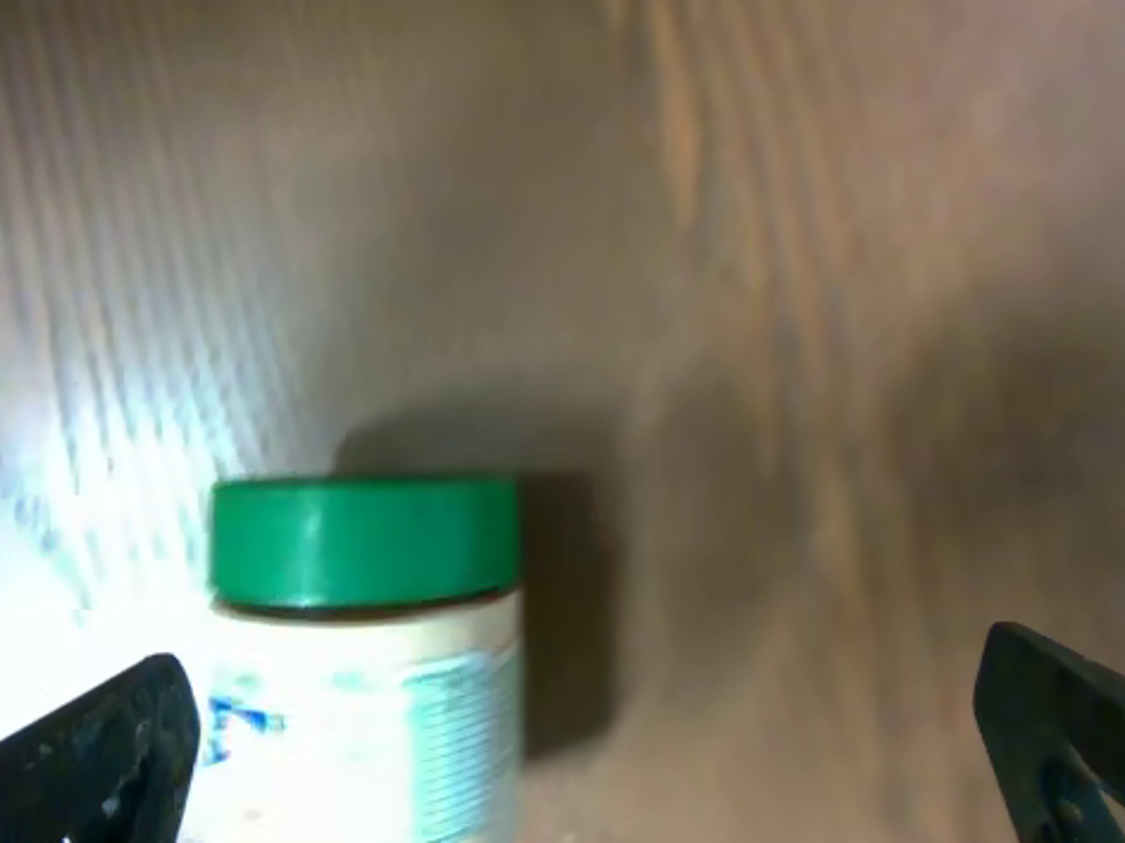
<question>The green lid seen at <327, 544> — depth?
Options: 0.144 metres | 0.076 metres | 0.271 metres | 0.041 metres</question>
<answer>0.144 metres</answer>
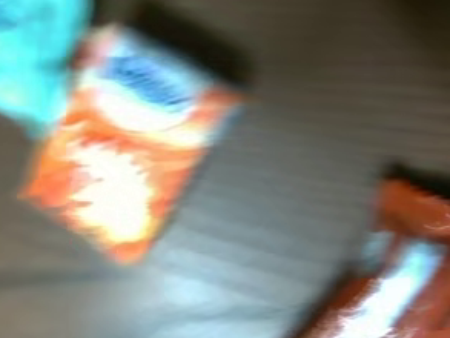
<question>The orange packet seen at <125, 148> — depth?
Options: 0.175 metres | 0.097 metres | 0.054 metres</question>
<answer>0.175 metres</answer>
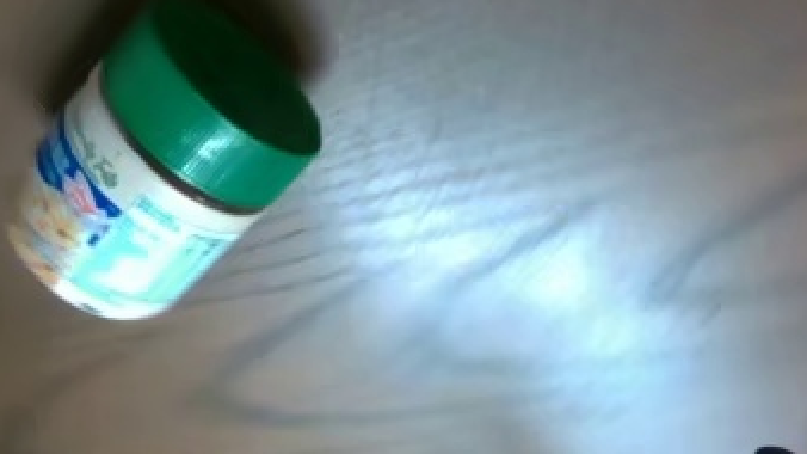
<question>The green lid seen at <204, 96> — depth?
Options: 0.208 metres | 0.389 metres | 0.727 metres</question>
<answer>0.208 metres</answer>
